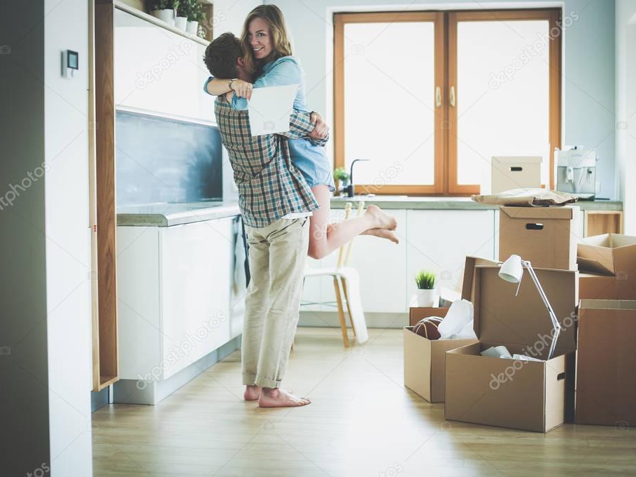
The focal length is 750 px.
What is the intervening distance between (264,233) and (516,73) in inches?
114

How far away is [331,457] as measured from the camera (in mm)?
2523

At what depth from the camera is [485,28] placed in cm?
526

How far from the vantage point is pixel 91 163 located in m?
2.74

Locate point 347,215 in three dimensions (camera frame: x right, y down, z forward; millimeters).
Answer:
(165, -131, 4203)

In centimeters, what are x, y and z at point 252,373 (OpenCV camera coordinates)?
(-28, 59, 327)

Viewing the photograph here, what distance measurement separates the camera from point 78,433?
2066 millimetres

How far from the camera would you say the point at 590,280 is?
3.51m

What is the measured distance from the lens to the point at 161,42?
11.7 feet

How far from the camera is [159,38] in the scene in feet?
11.7

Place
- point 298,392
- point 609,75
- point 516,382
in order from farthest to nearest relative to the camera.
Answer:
point 609,75 → point 298,392 → point 516,382

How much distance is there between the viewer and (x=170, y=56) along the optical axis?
12.1 ft

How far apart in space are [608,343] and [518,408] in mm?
423

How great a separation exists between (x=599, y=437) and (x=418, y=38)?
11.1 ft

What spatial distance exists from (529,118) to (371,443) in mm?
3299

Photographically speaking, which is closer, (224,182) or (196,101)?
(196,101)

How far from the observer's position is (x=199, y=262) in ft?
11.4

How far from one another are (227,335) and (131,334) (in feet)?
2.62

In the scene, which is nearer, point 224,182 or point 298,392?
point 298,392

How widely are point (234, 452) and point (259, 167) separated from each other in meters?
1.11

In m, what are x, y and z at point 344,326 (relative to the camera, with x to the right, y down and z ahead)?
(0.15, 0.50, 4.27)

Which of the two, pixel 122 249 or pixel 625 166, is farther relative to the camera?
pixel 625 166

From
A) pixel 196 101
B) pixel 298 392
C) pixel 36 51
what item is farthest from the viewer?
pixel 196 101
